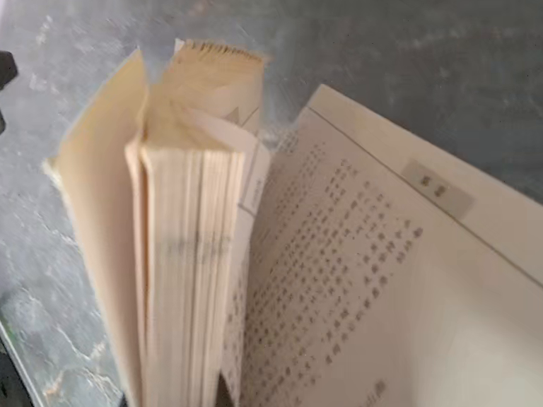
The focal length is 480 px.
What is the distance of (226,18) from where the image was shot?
314 millimetres

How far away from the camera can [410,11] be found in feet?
0.792

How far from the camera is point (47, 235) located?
0.441m

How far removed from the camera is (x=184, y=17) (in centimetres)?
33.9

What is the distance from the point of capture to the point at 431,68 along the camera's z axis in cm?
23.5

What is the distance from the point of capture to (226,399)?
0.260 feet

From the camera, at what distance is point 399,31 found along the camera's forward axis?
9.60 inches

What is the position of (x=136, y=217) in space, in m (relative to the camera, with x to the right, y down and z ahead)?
(-0.020, 0.002, 0.070)

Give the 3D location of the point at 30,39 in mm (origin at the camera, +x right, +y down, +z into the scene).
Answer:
(-288, -184, 508)

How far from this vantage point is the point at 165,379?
72 millimetres
